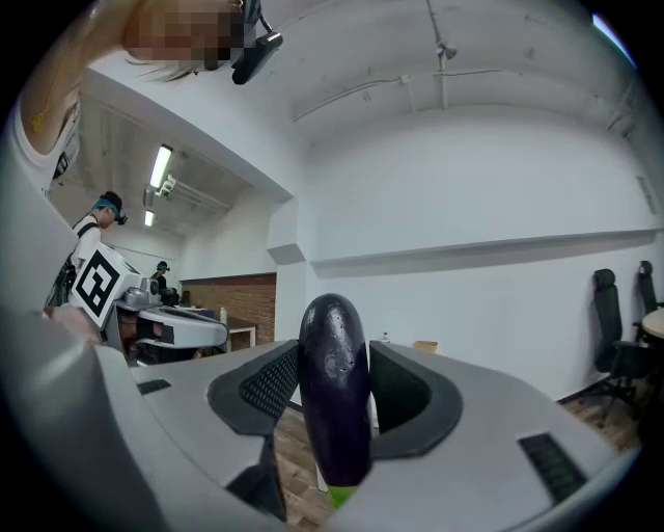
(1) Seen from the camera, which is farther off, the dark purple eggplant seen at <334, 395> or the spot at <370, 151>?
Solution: spot at <370, 151>
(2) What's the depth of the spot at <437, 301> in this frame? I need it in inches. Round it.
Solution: 41
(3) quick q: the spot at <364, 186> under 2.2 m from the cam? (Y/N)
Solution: Y.
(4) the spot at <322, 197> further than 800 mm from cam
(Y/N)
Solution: Y.
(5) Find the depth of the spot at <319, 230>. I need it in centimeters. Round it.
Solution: 151
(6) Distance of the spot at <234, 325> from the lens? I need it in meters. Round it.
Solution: 1.80
